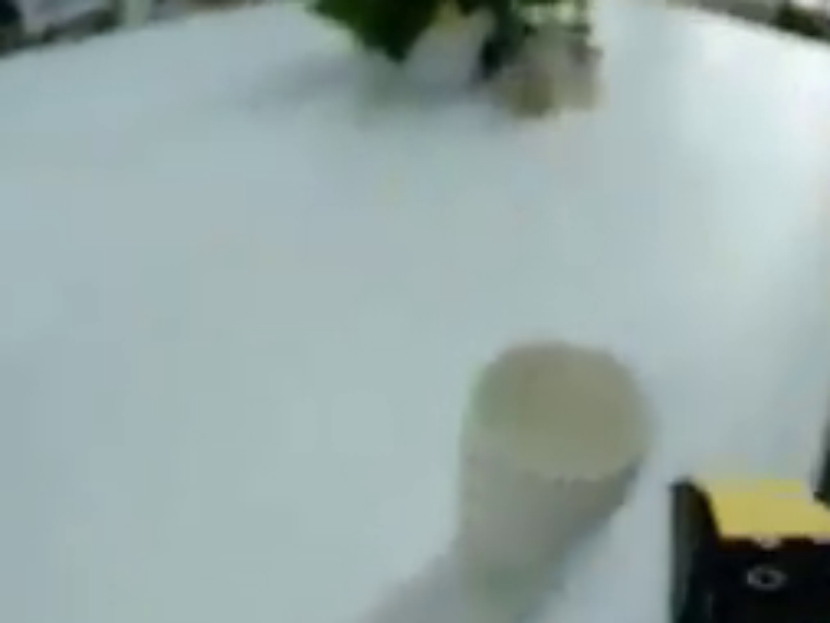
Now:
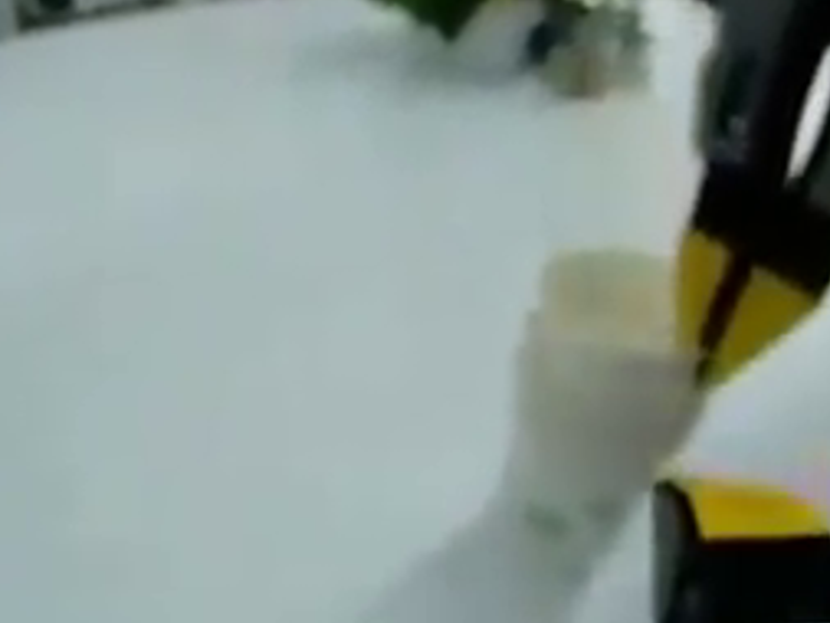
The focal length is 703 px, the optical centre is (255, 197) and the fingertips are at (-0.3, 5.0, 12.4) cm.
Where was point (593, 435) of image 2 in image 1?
[548, 475]
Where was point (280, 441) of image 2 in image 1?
[251, 485]
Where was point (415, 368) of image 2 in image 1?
[378, 407]
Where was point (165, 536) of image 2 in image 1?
[145, 580]
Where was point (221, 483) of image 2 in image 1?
[196, 528]
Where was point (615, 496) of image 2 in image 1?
[569, 531]
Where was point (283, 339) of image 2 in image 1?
[249, 385]
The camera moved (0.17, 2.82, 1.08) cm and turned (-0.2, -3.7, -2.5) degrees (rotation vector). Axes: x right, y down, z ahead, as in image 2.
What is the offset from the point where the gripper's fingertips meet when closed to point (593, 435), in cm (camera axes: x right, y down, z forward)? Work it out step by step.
Match in image 1: (548, 475)
Lens distortion: too large to triangulate
Estimated depth ~ 20.3 cm
Right of the camera ~ 11.1 cm
Down from the camera ~ 7.9 cm
From the fingertips = (right, down, depth) - fingertips = (11.1, 7.9, 20.3) - (-0.3, 5.0, 12.4) = (11.4, 2.9, 7.9) cm
Between the fingers? no
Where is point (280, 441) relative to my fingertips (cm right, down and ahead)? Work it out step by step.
Match in image 1: (251, 485)
Lens distortion: too large to triangulate
Estimated depth ~ 31.9 cm
Right of the camera ~ 1.2 cm
Down from the camera ~ 11.6 cm
From the fingertips = (right, down, depth) - fingertips = (1.2, 11.6, 31.9) - (-0.3, 5.0, 12.4) = (1.5, 6.6, 19.5) cm
Between the fingers? no
